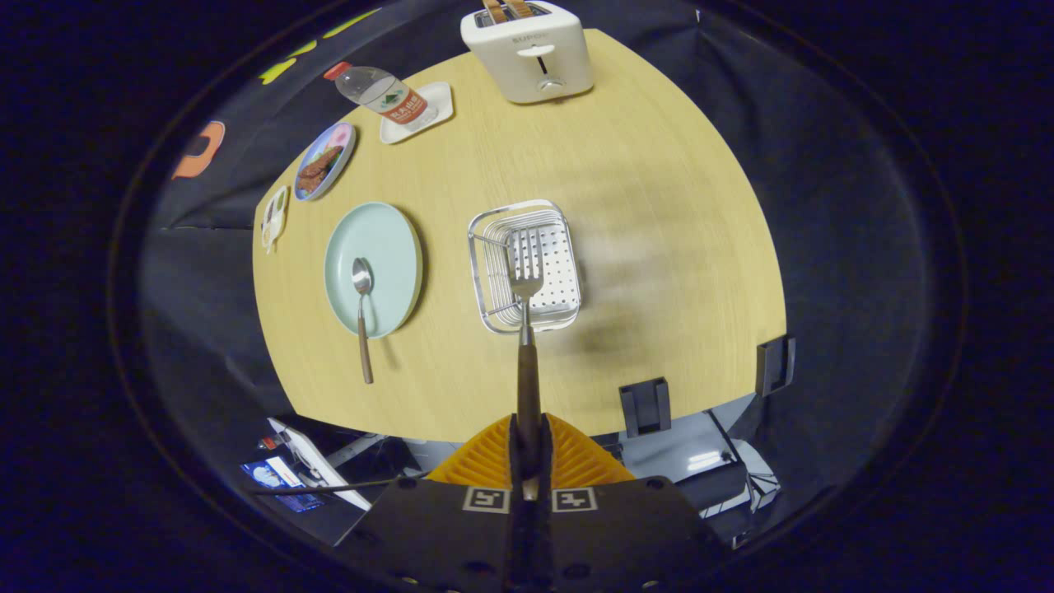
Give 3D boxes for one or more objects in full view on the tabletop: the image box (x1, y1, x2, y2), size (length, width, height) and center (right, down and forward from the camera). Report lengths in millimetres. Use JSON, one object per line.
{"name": "light green plate", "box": [324, 202, 422, 339], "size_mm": [215, 197, 20], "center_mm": [-226, -47, 325]}

